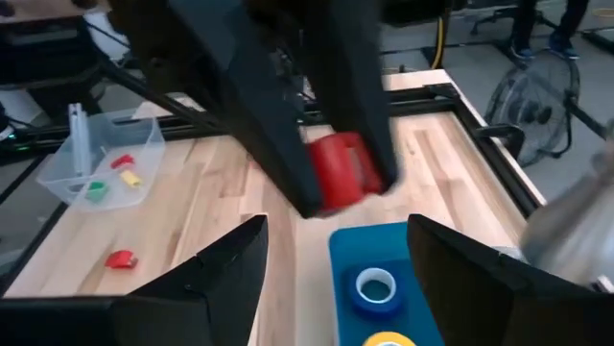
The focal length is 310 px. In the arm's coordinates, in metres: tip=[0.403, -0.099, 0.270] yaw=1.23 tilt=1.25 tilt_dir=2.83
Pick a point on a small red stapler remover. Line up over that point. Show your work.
Small red stapler remover: pixel (338, 172)
Spot straight below the gripper: (344, 228)
Error right in the image ≈ -0.001 m
Error up in the image ≈ -0.016 m, after correcting for the viewing angle (in raw pixels, the point is above the landing spot)
Image right, in the arm's axes = (cos(yaw), sin(yaw)) = (cos(1.23), sin(1.23)) = (0.334, 0.942)
Image up, in the arm's axes = (-sin(yaw), cos(yaw)) = (-0.942, 0.334)
Move = error right × image right + error up × image up = -0.001 × (0.334, 0.942) + (-0.016) × (-0.942, 0.334) = (0.015, -0.006) m
Target = tip + move = (0.403, -0.099) + (0.015, -0.006) = (0.418, -0.105) m
Distance to move = √(0.015² + (-0.006)²) = 0.016 m
Already lined up (within 0.02 m)? 0.016 < 0.02, so yes
